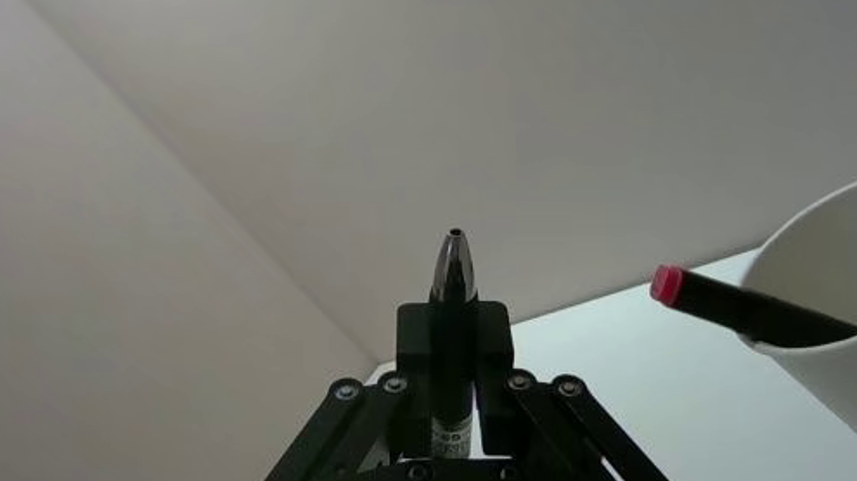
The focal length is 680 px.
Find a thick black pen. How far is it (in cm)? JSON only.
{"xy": [769, 320], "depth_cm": 21.9}
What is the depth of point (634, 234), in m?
0.57
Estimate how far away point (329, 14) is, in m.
0.62
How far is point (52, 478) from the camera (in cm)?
75.7
